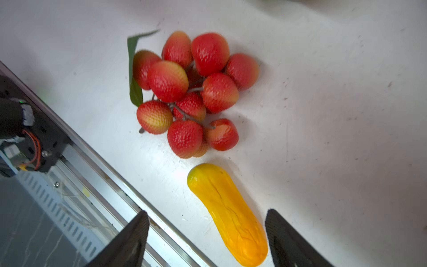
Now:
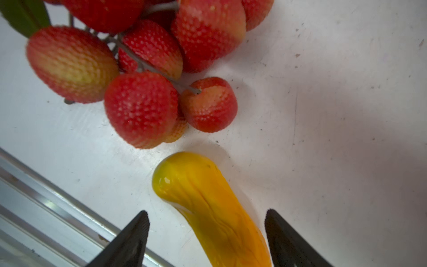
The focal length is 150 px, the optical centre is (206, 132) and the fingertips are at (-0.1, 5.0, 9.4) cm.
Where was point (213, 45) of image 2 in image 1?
[219, 106]
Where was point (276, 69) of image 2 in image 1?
[270, 108]
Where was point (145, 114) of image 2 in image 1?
[186, 140]
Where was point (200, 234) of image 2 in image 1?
[215, 216]
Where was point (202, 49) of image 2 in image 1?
[214, 108]
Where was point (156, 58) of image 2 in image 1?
[192, 111]
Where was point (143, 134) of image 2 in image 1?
[185, 150]
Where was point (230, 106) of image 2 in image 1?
[232, 136]
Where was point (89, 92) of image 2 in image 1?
[160, 129]
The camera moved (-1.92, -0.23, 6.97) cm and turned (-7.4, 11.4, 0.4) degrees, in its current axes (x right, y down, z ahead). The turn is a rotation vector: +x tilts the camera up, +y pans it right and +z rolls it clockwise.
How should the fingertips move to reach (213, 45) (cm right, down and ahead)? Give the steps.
Same point in image 1: (219, 106)
Lens distortion: small
With the camera's turn undone = (219, 106) rotated by (7.4, -11.4, -0.4) degrees = (189, 85)
Shift in y = 85 - 45 = 40 px
Pixels from centre = 85 - 132 = -47 px
Depth = (focal length * move down - pixels from centre * move ahead) / shift = (150 * (-0.23) - (-47) * 6.97) / 40 = (-34.5 - (-327.59)) / 40 = 293.09 / 40 = 7.3 cm
Right of the camera ≈ 0.4 cm
Down from the camera ≈ -4.0 cm
Offset = (right, down, depth) - fingertips = (0.4, -4.0, 7.3) - (-0.1, 5.0, 9.4) = (0.5, -9.0, -2.1) cm
If I closed now, would that point be between the fingertips? no
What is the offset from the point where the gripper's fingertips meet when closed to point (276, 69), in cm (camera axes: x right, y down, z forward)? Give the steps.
Same point in image 1: (270, 108)
Lens distortion: small
With the camera's turn undone = (270, 108) rotated by (7.4, -11.4, -0.4) degrees = (238, 89)
Shift in x = 238 - 276 = -38 px
Pixels from centre = 238 - 206 = 32 px
Depth = (focal length * move right - pixels from centre * move ahead) / shift = (150 * (-1.92) - 32 * 6.97) / (-38) = (-288 - 223.04) / (-38) = -511.04 / (-38) = 13.4 cm
Right of the camera ≈ 6.4 cm
Down from the camera ≈ -5.3 cm
Offset = (right, down, depth) - fingertips = (6.4, -5.3, 13.4) - (-0.1, 5.0, 9.4) = (6.5, -10.3, 4.0) cm
If I closed now, would that point be between the fingertips? no
